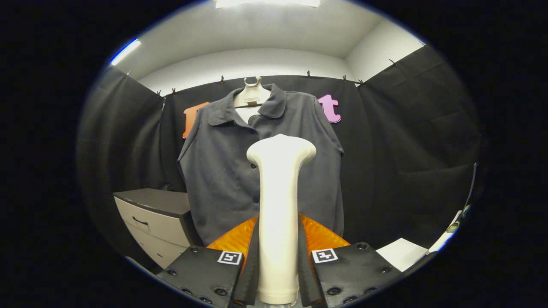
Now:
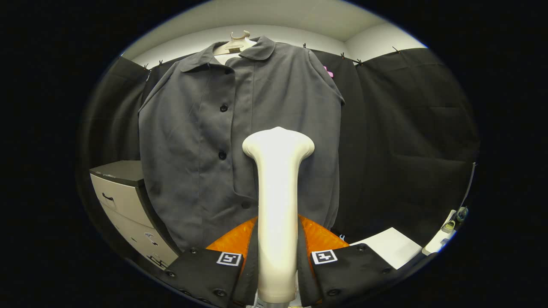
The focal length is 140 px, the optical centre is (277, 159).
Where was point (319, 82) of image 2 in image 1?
[323, 137]
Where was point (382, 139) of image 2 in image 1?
[388, 160]
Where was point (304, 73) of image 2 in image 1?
[312, 128]
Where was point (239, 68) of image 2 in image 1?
[261, 127]
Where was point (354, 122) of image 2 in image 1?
[362, 147]
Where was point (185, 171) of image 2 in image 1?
[227, 210]
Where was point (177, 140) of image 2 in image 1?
[218, 187]
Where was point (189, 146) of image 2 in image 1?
[229, 192]
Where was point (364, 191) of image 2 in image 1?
[376, 210]
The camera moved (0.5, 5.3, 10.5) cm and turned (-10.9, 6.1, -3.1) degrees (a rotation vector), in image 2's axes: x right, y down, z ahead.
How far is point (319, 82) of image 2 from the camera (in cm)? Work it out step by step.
Same point in image 1: (323, 137)
Lens distortion: too large to triangulate
Estimated depth ≈ 23.0 cm
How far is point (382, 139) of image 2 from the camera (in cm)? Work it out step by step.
Same point in image 1: (388, 160)
Lens distortion: too large to triangulate
Estimated depth ≈ 79.1 cm
